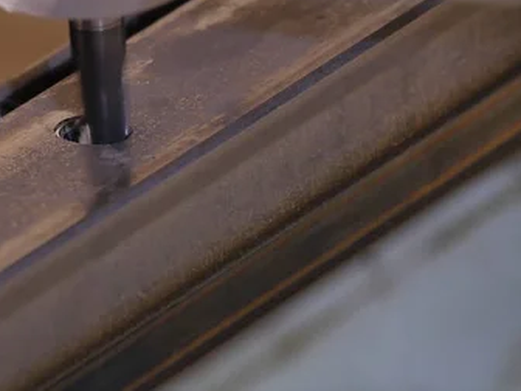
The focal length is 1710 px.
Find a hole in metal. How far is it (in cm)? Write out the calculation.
Position in the image: (78, 131)
Endpoints: (56, 129), (132, 134)
Apparent span = √((132 - 56)² + (134 - 129)²) = 76 px
Actual span ≈ 2.2 cm
Distance from the camera = focal length · actual span / apparent span = 1710 · 2.2 / 76 = 49.5 cm
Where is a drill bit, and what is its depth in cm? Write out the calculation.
Position in the image: (101, 76)
Endpoints: (95, 19), (109, 143)
Apparent span = √((109 - 95)² + (143 - 19)²) = 125 px
Actual span ≈ 3.3 cm
Distance from the camera = focal length · actual span / apparent span = 1710 · 3.3 / 125 = 45.1 cm
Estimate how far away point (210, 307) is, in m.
0.49
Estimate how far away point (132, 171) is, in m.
0.47
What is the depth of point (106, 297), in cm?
47.3
